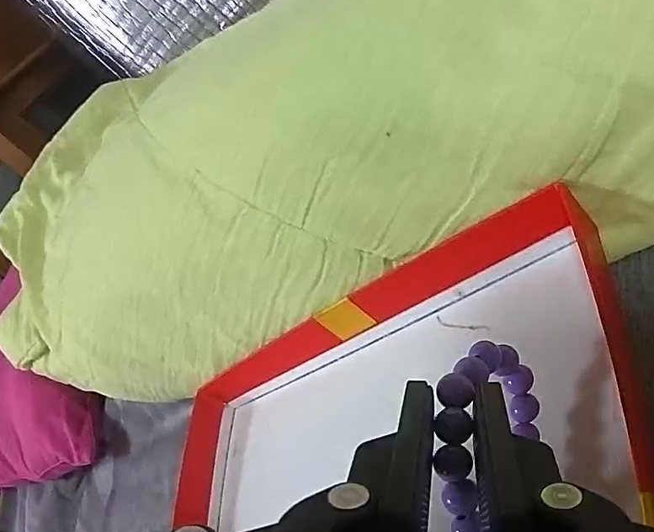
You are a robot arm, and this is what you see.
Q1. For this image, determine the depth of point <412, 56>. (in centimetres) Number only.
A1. 17.5

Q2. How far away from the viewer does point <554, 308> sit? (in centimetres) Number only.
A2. 17.5

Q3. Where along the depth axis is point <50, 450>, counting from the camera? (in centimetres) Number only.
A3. 49.2

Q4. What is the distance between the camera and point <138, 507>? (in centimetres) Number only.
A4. 42.8

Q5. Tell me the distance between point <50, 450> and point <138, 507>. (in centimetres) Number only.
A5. 14.6

